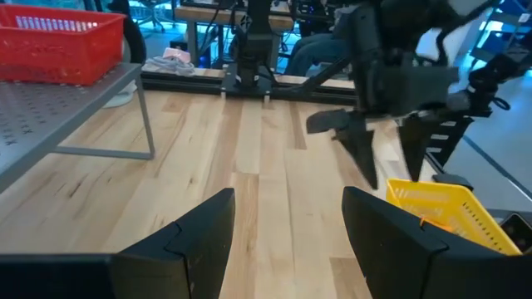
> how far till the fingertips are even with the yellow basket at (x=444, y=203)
Something like 22.5 centimeters.
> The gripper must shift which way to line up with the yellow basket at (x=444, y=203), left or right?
Hmm, right.
